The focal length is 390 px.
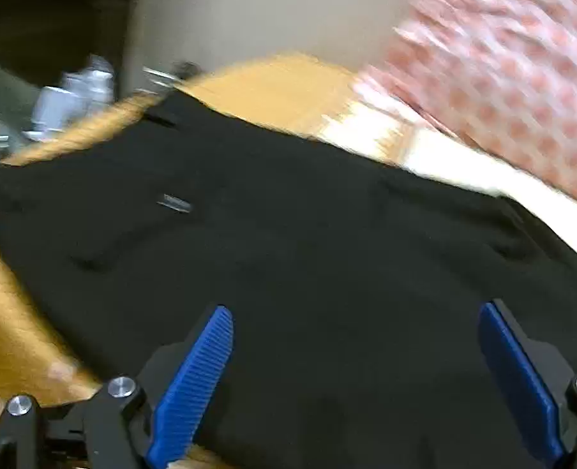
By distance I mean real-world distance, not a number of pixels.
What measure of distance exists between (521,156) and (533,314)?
0.962ft

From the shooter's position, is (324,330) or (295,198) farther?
(295,198)

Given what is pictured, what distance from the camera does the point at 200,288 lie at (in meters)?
0.178

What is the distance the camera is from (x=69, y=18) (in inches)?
23.85

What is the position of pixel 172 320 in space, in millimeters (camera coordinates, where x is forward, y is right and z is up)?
(159, -50, -36)

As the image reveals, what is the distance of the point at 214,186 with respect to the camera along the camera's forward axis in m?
0.231

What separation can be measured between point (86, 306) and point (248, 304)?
0.075m

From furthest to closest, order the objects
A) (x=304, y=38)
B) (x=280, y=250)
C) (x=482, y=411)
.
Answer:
(x=304, y=38) > (x=280, y=250) > (x=482, y=411)

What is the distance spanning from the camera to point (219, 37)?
2.290 feet

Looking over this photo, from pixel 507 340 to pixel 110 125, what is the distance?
12.26 inches

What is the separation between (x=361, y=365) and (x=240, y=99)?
1.037 feet

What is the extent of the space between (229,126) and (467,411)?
0.246 metres

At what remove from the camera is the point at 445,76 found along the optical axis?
0.442m

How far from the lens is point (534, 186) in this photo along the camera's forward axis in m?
0.415

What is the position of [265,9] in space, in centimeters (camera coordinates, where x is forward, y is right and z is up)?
(63.4, -5.6, 40.7)

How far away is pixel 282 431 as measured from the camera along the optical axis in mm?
140

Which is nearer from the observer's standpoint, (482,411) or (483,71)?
(482,411)

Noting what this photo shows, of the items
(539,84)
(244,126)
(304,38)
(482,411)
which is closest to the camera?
(482,411)

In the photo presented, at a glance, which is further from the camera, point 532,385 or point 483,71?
point 483,71

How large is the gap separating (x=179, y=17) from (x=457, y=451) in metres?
0.848

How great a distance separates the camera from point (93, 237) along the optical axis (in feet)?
0.587

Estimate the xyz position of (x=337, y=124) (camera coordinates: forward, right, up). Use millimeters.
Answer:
(403, 50, 117)

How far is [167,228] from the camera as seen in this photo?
197 mm
